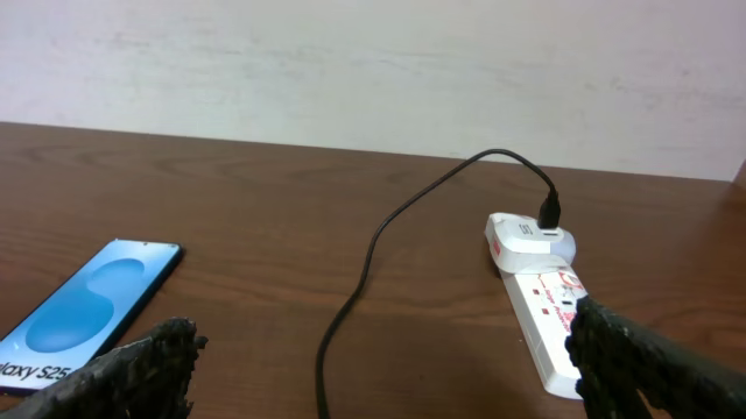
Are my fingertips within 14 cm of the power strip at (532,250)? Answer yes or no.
no
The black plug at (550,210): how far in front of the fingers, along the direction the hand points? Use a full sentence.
The forward distance from the fingertips along the gripper's axis to the black plug at (550,210) is 25.5 cm.
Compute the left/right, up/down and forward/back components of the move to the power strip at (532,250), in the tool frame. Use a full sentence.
In the end effector's own frame, reaching the power strip at (532,250) takes a move of 14.5 cm to the right, 10.6 cm down and 22.3 cm forward.
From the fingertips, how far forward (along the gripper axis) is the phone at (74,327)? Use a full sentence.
The remaining forward travel before the fingers are even with the phone at (74,327) is 14.2 cm.
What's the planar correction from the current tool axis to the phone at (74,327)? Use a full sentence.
The in-plane displacement from the gripper axis to the phone at (74,327) amounts to 22.0 cm to the left and 12.5 cm down.
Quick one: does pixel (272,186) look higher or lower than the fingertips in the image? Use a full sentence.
In the image, pixel (272,186) appears higher than the fingertips.
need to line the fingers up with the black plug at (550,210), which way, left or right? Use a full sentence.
Aligning the TCP with the black plug at (550,210) requires a shift to the right.
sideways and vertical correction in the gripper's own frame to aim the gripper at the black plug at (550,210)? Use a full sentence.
The alignment correction needed for the black plug at (550,210) in the end effector's frame is 17.1 cm to the right and 8.0 cm down.
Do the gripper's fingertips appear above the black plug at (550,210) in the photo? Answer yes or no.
No.
